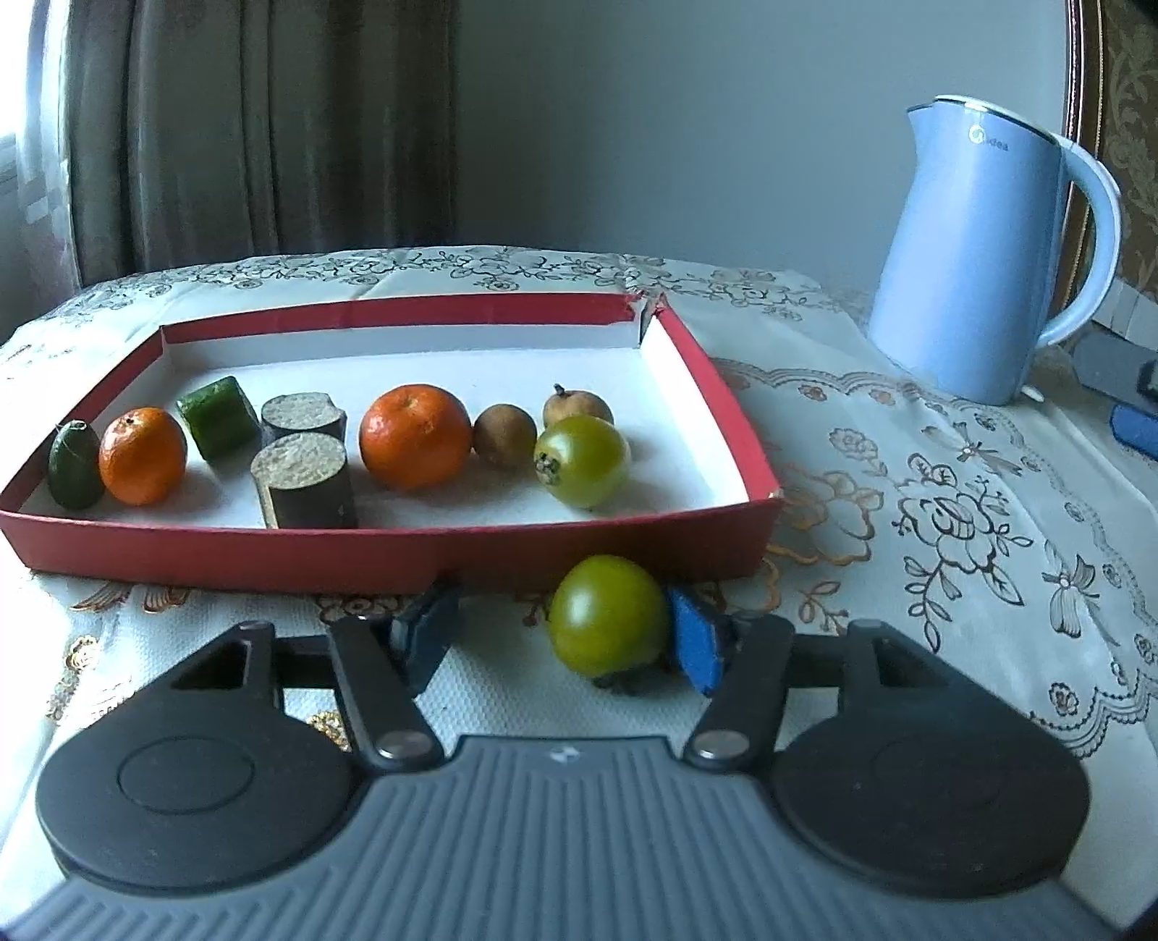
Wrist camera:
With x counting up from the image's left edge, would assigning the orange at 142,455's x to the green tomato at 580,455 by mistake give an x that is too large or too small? too small
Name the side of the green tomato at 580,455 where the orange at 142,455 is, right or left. left
